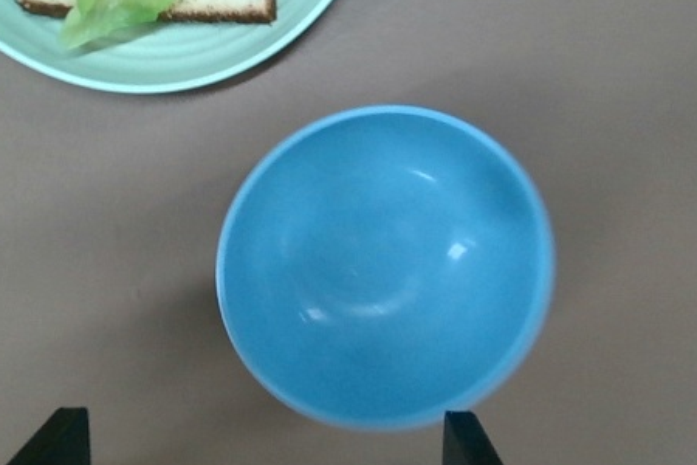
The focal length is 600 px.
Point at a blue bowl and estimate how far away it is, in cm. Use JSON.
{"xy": [386, 256], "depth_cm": 28.4}
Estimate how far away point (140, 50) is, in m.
0.26
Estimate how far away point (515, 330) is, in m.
0.25
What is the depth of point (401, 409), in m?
0.26
